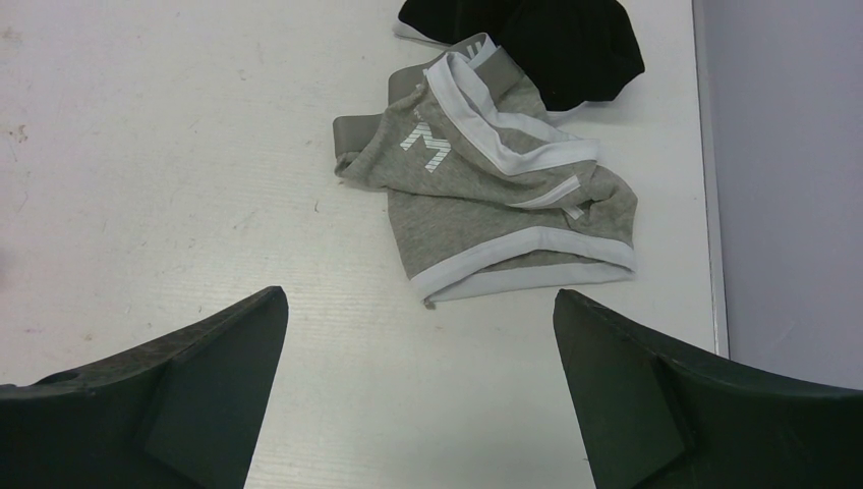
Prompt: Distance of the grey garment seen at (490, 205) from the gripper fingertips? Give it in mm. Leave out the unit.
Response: 218

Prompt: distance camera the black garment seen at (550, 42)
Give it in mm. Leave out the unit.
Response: 339

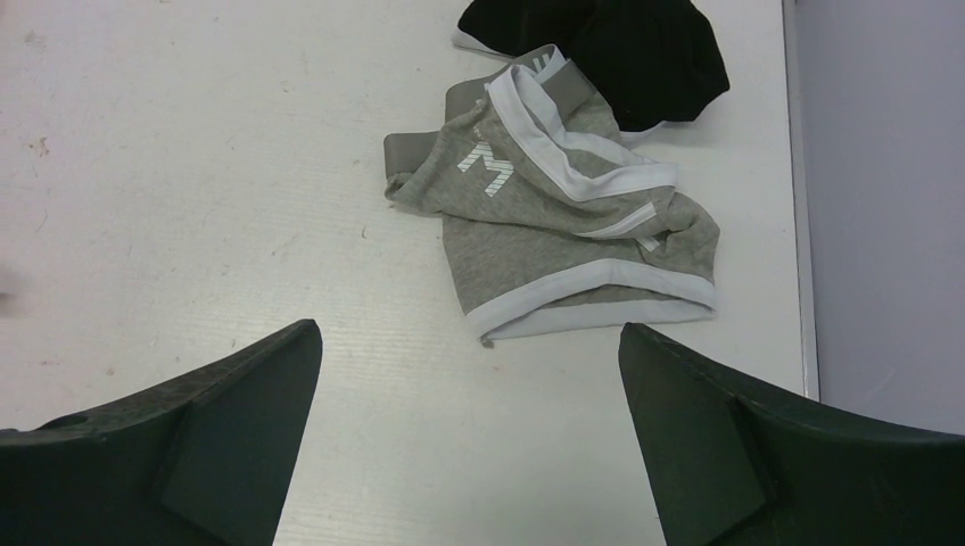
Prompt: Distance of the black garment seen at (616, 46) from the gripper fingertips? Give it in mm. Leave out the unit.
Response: 280

